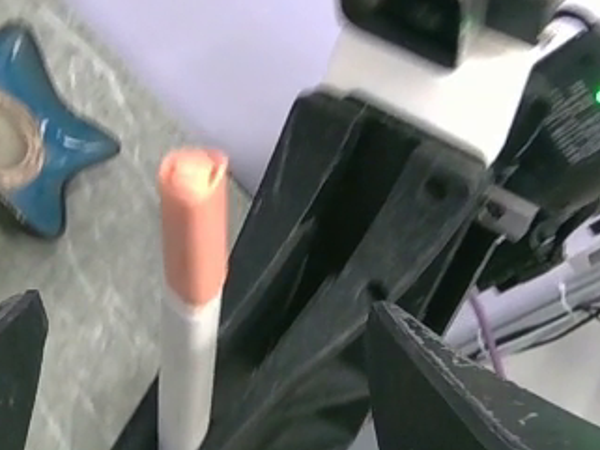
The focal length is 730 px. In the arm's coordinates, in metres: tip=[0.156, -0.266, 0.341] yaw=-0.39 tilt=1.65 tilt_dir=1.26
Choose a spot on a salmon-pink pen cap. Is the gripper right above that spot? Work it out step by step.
Salmon-pink pen cap: at (193, 191)
Spot straight below the gripper: (205, 315)
Offset right in the picture: about -0.022 m
Offset up in the picture: about 0.002 m
Picture right, in the arm's axes = (cos(yaw), sin(yaw)) = (cos(-0.39), sin(-0.39)) = (0.925, -0.380)
Picture up, in the arm's axes = (-sin(yaw), cos(yaw)) = (0.380, 0.925)
Move = offset right * picture right + offset up * picture up = -0.022 * (0.925, -0.380) + 0.002 * (0.380, 0.925) = (-0.020, 0.010) m
Goal = tip + move = (0.156, -0.266) + (-0.020, 0.010) = (0.136, -0.256) m
Distance to move = sqrt((-0.020)^2 + 0.010^2) = 0.022 m
Lined up (within 0.02 m)? 0.022 >= 0.02, so no
